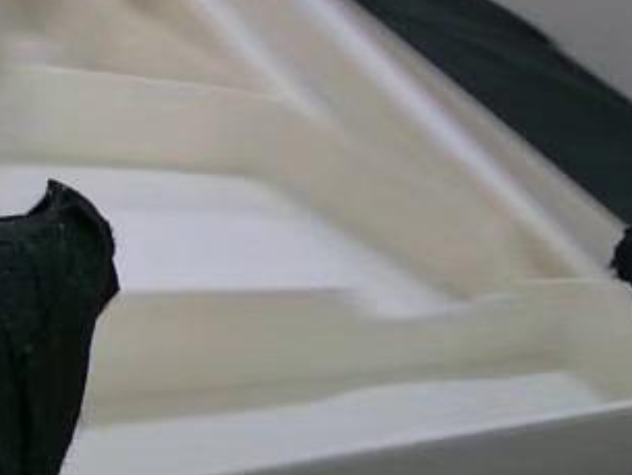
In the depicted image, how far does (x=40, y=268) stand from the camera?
81mm

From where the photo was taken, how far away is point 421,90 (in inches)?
14.40

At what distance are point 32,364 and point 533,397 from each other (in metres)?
0.184

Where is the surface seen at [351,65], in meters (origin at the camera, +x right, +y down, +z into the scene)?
(0.015, -0.076, 0.365)

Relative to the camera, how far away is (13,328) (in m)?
0.074

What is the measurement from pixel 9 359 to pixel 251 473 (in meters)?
0.089

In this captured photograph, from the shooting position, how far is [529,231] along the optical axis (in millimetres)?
292

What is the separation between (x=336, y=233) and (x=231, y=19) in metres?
0.160

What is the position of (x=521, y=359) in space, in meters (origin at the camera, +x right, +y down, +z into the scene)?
(0.059, 0.035, 0.249)

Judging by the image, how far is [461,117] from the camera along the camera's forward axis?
367 mm

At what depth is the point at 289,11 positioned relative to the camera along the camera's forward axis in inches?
16.10

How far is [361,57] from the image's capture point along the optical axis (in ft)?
1.202

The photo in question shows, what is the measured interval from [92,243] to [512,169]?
264mm

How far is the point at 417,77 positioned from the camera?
1.325ft

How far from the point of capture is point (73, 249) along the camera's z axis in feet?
0.296

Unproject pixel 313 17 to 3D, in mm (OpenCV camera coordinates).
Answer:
(-1, -105, 395)

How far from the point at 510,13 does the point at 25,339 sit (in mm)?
778
